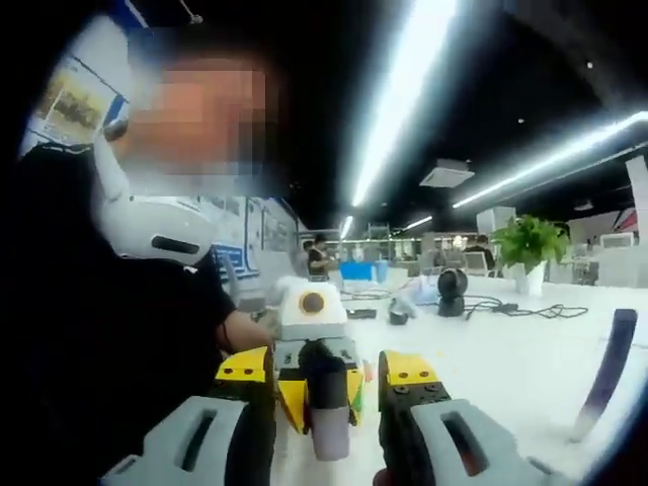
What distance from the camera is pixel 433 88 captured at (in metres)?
1.686

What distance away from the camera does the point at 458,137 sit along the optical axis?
8.092ft

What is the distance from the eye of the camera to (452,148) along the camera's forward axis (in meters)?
2.769

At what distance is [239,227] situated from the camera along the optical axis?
2427 millimetres

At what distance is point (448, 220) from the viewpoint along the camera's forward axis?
4664 mm

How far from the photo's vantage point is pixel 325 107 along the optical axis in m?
2.250

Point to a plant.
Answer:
[527, 243]

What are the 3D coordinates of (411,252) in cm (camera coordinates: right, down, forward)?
(199.1, 7.0, 527.7)

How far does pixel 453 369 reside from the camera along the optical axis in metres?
0.253

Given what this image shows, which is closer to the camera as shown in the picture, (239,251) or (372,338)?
(372,338)

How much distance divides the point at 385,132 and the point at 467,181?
236.4 centimetres

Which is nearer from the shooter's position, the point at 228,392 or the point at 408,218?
the point at 228,392

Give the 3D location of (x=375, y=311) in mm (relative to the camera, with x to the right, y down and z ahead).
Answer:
(128, 192, 643)

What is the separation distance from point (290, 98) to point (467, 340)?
2.752 m

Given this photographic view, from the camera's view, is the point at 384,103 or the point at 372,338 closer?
the point at 372,338

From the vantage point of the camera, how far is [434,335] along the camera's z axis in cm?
40.7

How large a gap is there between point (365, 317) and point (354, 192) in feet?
14.941

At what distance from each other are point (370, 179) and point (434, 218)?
6.901 ft
